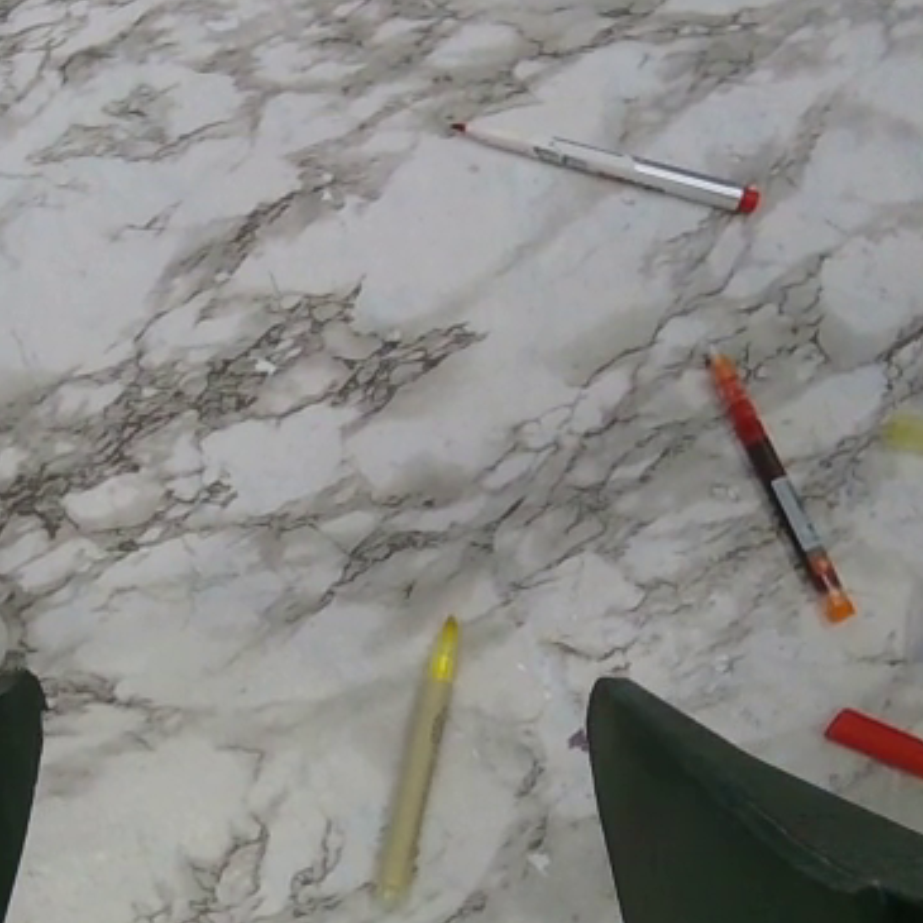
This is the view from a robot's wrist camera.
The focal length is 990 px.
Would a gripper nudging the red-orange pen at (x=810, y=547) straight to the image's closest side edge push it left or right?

right

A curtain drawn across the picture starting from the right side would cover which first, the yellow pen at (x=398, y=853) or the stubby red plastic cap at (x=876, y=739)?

the stubby red plastic cap

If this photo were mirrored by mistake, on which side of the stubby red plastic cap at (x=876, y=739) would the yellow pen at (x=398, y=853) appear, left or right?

right

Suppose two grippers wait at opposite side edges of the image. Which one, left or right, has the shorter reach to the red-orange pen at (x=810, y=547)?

right

